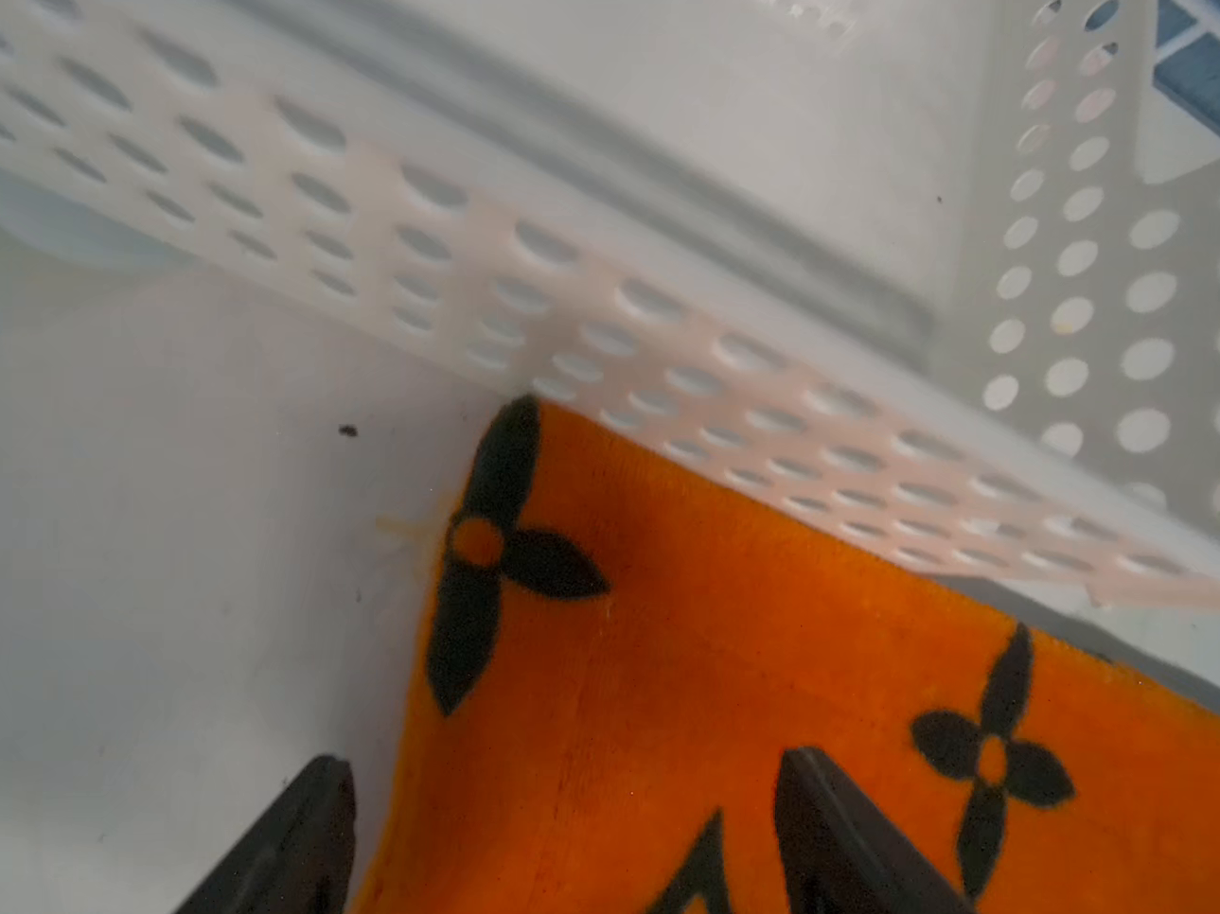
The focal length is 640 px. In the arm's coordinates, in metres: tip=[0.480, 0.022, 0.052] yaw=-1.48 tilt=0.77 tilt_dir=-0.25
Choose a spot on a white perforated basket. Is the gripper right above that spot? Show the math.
White perforated basket: at (628, 89)
Spot straight below the gripper: (517, 693)
Gap right in the picture ≈ 0.026 m
Gap up in the picture ≈ 0.135 m
Picture right, in the arm's axes = (cos(yaw), sin(yaw)) = (cos(-1.48), sin(-1.48)) = (0.091, -0.996)
Picture up, in the arm's axes = (-sin(yaw), cos(yaw)) = (0.996, 0.091)
Move = gap right × picture right + gap up × picture up = 0.026 × (0.091, -0.996) + 0.135 × (0.996, 0.091) = (0.137, -0.014) m
Target = tip + move = (0.480, 0.022) + (0.137, -0.014) = (0.617, 0.008) m
Distance to move = √(0.137² + (-0.014)²) = 0.138 m
Lined up (within 0.02 m)? 0.138 ≥ 0.02, so no
